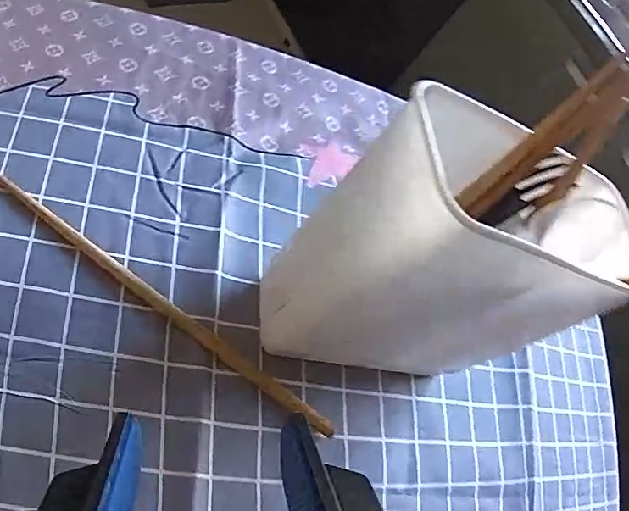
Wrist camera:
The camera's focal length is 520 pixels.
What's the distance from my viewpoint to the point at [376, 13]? 119.6 cm.
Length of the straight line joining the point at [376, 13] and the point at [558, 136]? 113.7 cm.
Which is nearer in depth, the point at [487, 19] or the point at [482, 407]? The point at [482, 407].
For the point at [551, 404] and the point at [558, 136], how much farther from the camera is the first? 18.3 cm.
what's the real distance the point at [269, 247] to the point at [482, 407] 18.5 cm.
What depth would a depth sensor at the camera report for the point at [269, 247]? 31.2 cm.
